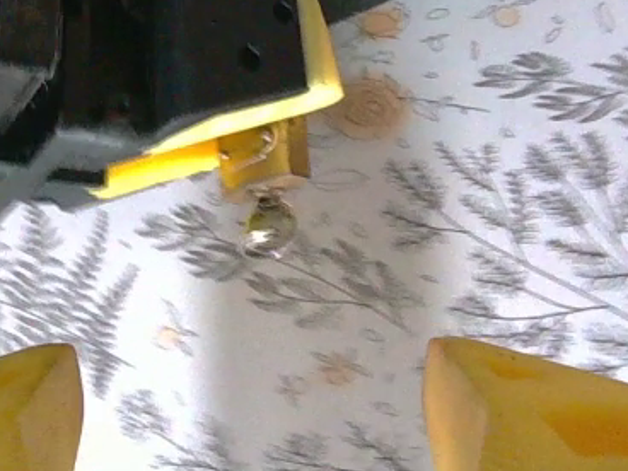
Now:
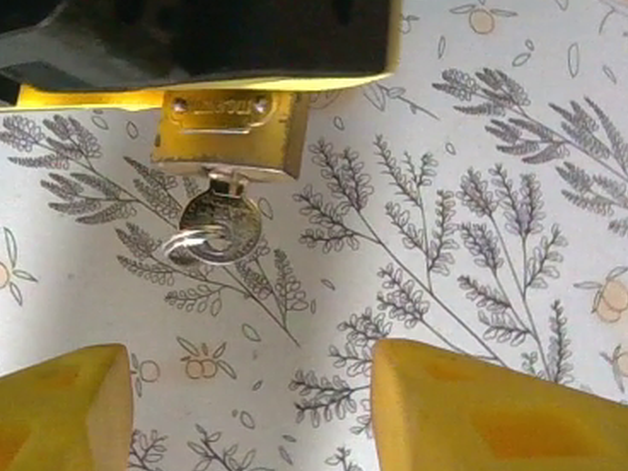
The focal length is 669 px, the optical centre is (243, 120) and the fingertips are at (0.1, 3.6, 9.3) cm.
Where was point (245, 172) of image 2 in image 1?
[274, 184]
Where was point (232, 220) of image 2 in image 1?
[279, 222]
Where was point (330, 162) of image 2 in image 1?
[403, 177]
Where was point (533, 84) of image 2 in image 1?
[571, 52]
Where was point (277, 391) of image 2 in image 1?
[408, 379]
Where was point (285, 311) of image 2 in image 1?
[398, 310]
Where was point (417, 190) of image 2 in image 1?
[487, 177]
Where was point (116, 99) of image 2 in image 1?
[164, 161]
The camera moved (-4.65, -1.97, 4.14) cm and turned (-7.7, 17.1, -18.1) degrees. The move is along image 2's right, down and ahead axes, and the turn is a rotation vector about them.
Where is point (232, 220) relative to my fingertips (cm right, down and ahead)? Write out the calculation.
In image 1: (279, 222)
Lens distortion: small
Corrected for the turn = (279, 222) rotated by (7.7, -17.1, 18.1) degrees = (59, 108)
Parallax in x = 59 − 232 = -173 px
Pixels from centre = 59 − 243 = -184 px
Depth = (focal length × move right − pixels from centre × move ahead) / parallax = (669 × (-4.65) − (-184) × 4.14) / (-173) = (-3110.85 − (-761.76)) / (-173) = -2349.09 / (-173) = 13.6 cm
Right of the camera = (x − centre x) × depth / focal length = (232 − 243) × 13.6 / 669 = -0.2 cm
Down from the camera = (y − centre y) × depth / focal length = (220 − 120) × 13.6 / 669 = 2.0 cm
Offset = (right, down, depth) − fingertips = (-0.2, 2.0, 13.6) − (0.1, 3.6, 9.3) = (-0.3, -1.6, 4.3) cm
Would the fingertips close on that exact spot? no
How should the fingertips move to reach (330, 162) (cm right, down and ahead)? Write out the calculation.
In image 1: (403, 177)
Lens distortion: small
Corrected for the turn = (403, 177) rotated by (7.7, -17.1, 18.1) degrees = (192, 102)
Parallax in x = 192 − 330 = -138 px
Pixels from centre = 192 − 243 = -51 px
Depth = (focal length × move right − pixels from centre × move ahead) / parallax = (669 × (-4.65) − (-51) × 4.14) / (-138) = (-3110.85 − (-211.14)) / (-138) = -2899.71 / (-138) = 21.0 cm
Right of the camera = (x − centre x) × depth / focal length = (330 − 243) × 21.0 / 669 = 2.7 cm
Down from the camera = (y − centre y) × depth / focal length = (162 − 120) × 21.0 / 669 = 1.3 cm
Offset = (right, down, depth) − fingertips = (2.7, 1.3, 21.0) − (0.1, 3.6, 9.3) = (2.6, -2.3, 11.7) cm
Would the fingertips close on that exact spot? no
